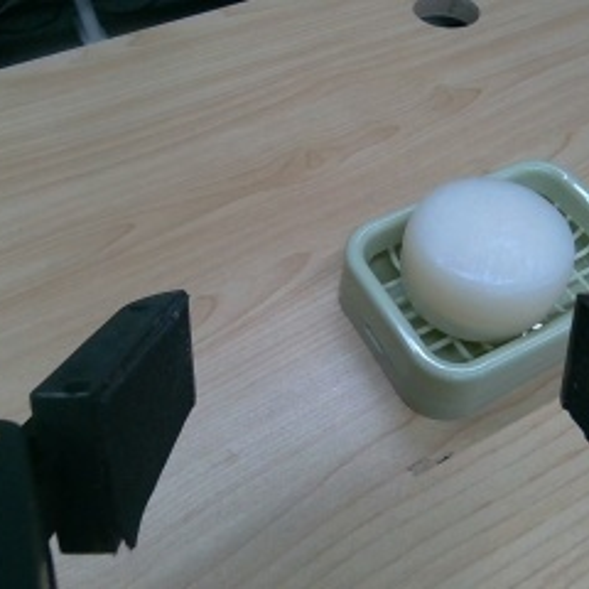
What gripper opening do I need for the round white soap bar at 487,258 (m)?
Roughly 0.065m

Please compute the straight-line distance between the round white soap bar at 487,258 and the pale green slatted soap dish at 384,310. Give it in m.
Roughly 0.043m

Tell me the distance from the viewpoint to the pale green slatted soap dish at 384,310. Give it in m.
Roughly 0.207m

